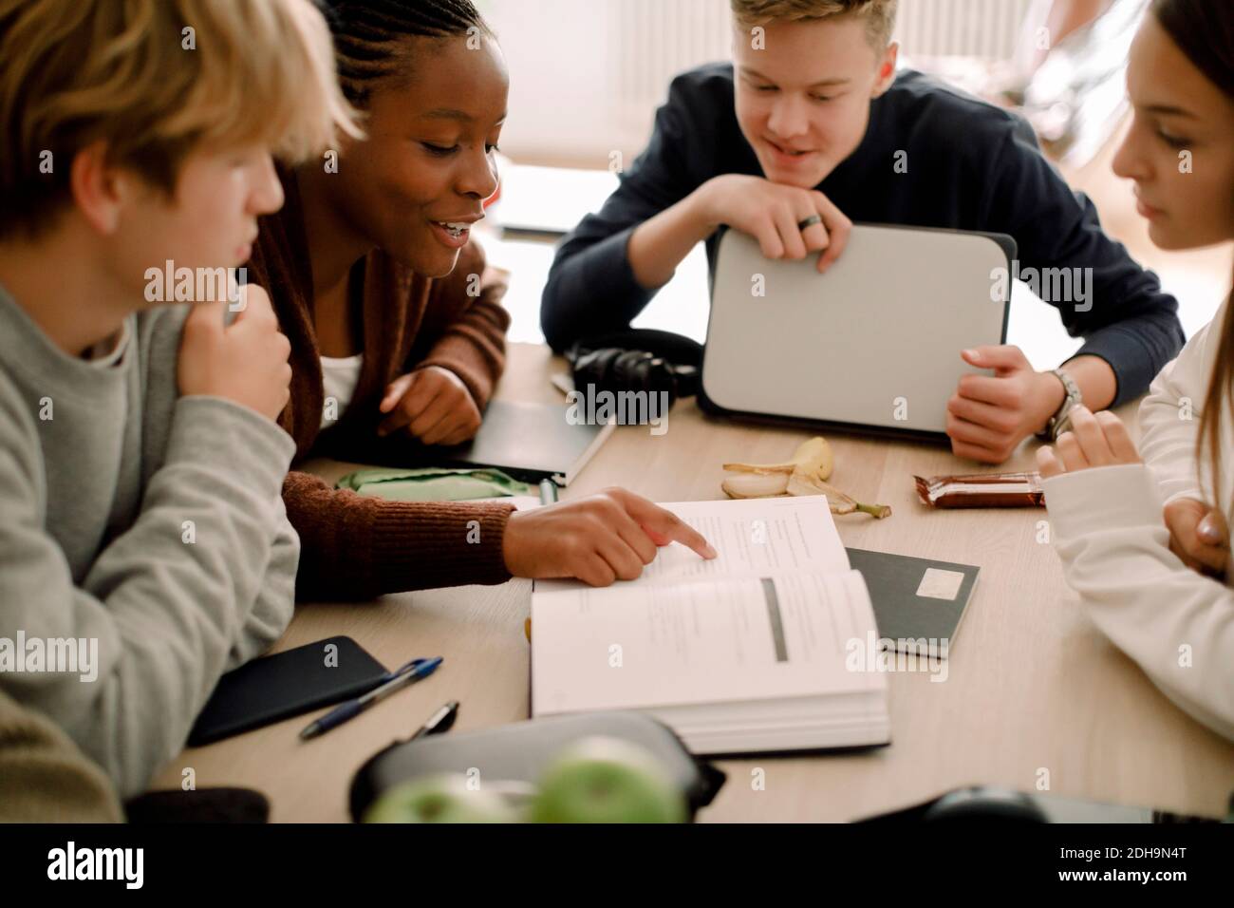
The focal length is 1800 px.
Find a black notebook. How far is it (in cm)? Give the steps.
Position in the image: (510, 444)
Opposite edges: (374, 452), (611, 432)
Size in pixels = sqrt((611 - 374)^2 + (452 - 432)^2) = 238 px
Actual size ≈ 21.2 cm
Depth = focal length * actual size / size in pixels = 1800 * 21.2 / 238 = 160.3 cm
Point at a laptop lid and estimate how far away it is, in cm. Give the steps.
Position in the image: (852, 329)
Opposite edges: (704, 358), (1008, 296)
Size in pixels = sqrt((1008 - 704)^2 + (358 - 296)^2) = 310 px
Actual size ≈ 27.9 cm
Depth = focal length * actual size / size in pixels = 1800 * 27.9 / 310 = 162.0 cm
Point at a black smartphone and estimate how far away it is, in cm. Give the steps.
Position in the image: (285, 689)
Opposite edges: (189, 732), (371, 656)
Size in pixels = sqrt((371 - 189)^2 + (732 - 656)^2) = 197 px
Actual size ≈ 13.8 cm
Depth = focal length * actual size / size in pixels = 1800 * 13.8 / 197 = 126.1 cm
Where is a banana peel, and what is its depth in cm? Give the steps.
Position in the image: (797, 480)
Opposite edges: (724, 468), (889, 508)
Size in pixels = sqrt((889 - 724)^2 + (508 - 468)^2) = 170 px
Actual size ≈ 14.3 cm
Depth = focal length * actual size / size in pixels = 1800 * 14.3 / 170 = 151.4 cm
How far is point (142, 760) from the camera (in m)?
1.15
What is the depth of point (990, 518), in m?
1.48
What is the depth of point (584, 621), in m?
1.27
